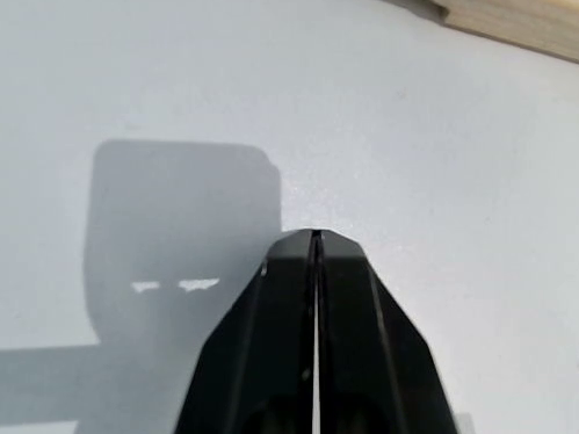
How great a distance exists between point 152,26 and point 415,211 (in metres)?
0.097

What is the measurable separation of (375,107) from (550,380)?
0.105m

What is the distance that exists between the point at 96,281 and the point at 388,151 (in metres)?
0.091

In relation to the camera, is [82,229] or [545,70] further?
[545,70]

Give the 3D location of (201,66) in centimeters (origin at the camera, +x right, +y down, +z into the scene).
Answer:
(-2.6, -4.5, 10.7)

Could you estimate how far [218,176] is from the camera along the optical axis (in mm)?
103

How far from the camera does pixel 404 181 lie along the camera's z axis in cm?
11.0

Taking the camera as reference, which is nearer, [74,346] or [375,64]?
[74,346]

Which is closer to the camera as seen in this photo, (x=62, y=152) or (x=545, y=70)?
(x=62, y=152)

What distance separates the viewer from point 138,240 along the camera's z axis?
0.323ft

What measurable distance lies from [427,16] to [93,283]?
0.432 feet

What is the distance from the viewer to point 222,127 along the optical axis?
0.346ft

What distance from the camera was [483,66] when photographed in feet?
0.387

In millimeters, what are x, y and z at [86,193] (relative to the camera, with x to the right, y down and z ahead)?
(-54, -6, 99)

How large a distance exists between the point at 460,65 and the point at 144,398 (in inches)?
5.44

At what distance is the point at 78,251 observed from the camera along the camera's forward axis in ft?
0.316

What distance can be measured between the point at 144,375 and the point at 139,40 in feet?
0.304

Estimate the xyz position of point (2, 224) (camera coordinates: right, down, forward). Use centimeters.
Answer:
(-7.3, 0.2, 9.5)

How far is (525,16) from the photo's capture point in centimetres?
11.1

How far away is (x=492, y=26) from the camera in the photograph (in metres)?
0.115

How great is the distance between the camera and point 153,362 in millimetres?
94
